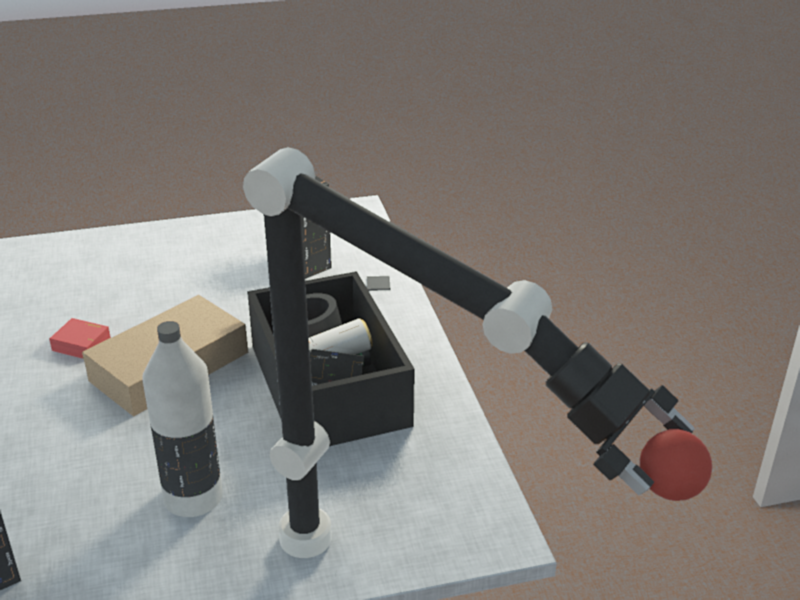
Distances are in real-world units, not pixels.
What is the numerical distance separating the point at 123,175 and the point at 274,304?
120.95 inches

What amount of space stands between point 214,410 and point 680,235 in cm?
246.3

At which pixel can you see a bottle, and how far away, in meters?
(182, 425), 1.424 meters

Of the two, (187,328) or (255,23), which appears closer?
(187,328)

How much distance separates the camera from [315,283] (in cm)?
182.5

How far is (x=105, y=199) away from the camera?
3.955 m

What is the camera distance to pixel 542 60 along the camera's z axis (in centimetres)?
516.0

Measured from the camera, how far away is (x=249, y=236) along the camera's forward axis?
2.186m

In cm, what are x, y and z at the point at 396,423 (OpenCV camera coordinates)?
(-0.6, 19.9, 167.2)

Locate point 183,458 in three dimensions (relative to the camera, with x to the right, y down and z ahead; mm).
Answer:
(-304, 222, 1457)

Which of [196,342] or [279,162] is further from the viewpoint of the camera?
[196,342]

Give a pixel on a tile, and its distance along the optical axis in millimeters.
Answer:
[378, 283], 2031 millimeters

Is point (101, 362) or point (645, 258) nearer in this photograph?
point (101, 362)

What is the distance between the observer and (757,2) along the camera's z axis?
5915 mm

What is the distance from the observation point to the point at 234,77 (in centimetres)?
495.7

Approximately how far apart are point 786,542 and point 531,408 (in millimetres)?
760

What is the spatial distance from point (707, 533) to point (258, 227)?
133.5 cm

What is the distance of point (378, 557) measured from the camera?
146.0cm

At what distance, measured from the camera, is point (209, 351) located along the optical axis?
177.6 cm
